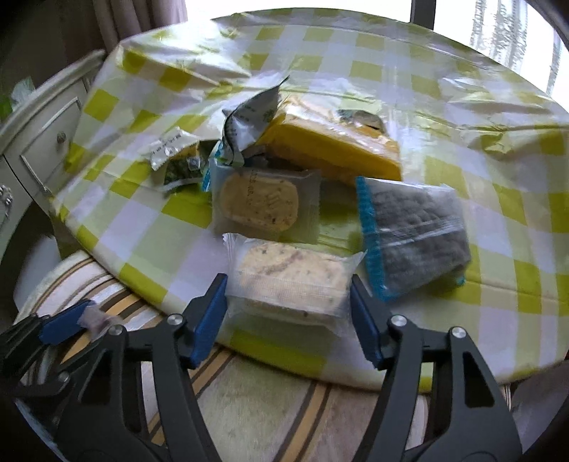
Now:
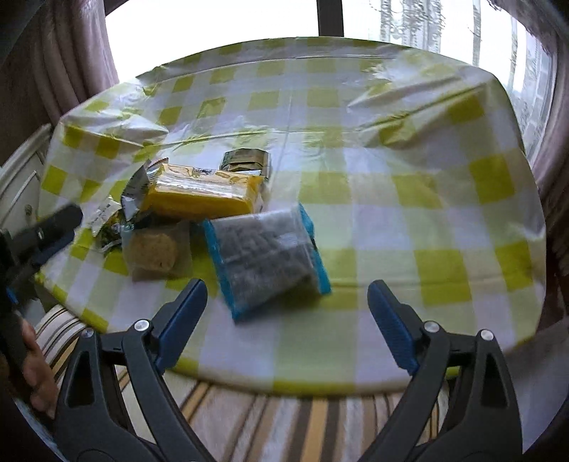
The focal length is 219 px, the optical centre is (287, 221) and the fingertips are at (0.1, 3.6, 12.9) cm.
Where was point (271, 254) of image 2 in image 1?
[435, 234]
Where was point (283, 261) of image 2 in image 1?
[446, 244]
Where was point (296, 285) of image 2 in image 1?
[449, 272]
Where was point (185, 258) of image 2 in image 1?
[309, 218]
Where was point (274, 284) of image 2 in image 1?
[434, 269]
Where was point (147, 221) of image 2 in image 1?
[257, 161]
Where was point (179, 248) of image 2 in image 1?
[302, 204]
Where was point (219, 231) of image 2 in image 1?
[376, 194]
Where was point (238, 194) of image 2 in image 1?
[390, 157]
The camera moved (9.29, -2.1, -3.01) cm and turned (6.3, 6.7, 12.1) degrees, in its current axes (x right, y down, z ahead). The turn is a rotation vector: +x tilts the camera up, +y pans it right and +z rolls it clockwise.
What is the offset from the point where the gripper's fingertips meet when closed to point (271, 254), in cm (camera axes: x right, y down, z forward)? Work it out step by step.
Same point in image 1: (435, 234)
Lens distortion: too large to triangulate
Depth ≈ 15.4 cm
Right of the camera = (x - centre x) × depth / focal length = (271 - 287) × 15.4 / 219 = -1.1 cm
Down from the camera = (y - centre y) × depth / focal length = (254 - 221) × 15.4 / 219 = 2.3 cm
From the fingertips = (right, down, depth) - fingertips = (-1.1, 2.3, 15.4) - (0.1, 3.6, 12.9) = (-1.2, -1.3, 2.5) cm
Between the fingers? no
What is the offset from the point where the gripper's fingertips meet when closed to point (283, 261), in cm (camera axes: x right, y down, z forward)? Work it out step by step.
Same point in image 1: (446, 244)
Lens distortion: too large to triangulate
Depth ≈ 15.1 cm
Right of the camera = (x - centre x) × depth / focal length = (283 - 287) × 15.1 / 219 = -0.3 cm
Down from the camera = (y - centre y) × depth / focal length = (261 - 221) × 15.1 / 219 = 2.8 cm
From the fingertips = (right, down, depth) - fingertips = (-0.3, 2.8, 15.1) - (0.1, 3.6, 12.9) = (-0.4, -0.8, 2.2) cm
Between the fingers? no
